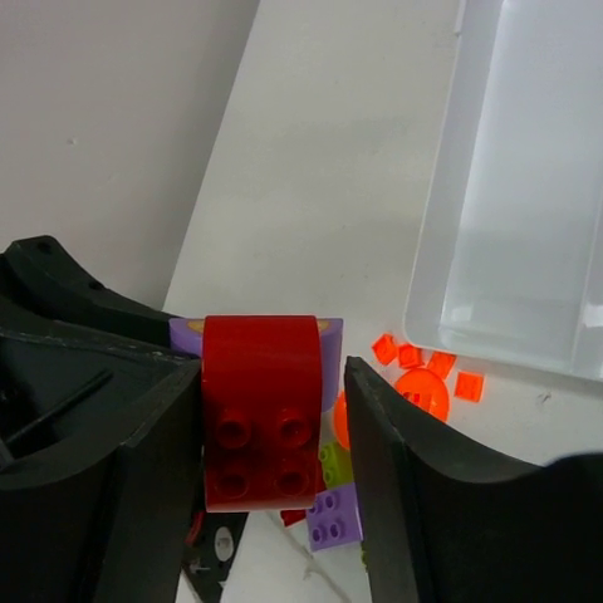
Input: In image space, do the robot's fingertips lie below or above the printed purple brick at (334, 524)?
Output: above
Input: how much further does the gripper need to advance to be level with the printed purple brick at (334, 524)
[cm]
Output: 0.6
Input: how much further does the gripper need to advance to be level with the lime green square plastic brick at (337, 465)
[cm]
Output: 5.7
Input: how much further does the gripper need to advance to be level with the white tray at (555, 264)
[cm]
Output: 11.2
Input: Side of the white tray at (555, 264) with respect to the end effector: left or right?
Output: right
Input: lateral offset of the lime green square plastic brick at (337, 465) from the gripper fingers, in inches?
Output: right 1.4
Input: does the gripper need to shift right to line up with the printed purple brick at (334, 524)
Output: yep
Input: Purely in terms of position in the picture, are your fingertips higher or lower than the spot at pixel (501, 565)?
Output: higher
